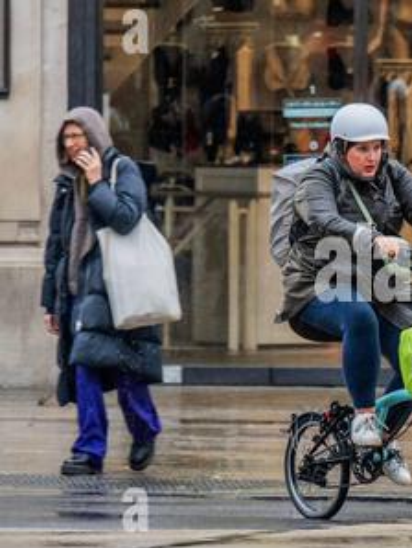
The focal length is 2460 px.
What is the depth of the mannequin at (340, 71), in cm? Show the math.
Endpoints: (336, 47), (336, 90)
Physical size ≈ 32.2 cm
Size in the image = 90 - 47 = 43 px
Distance from the camera = focal length × physical size / size in the image = 2460 × 32.2 / 43 = 1842.1 cm
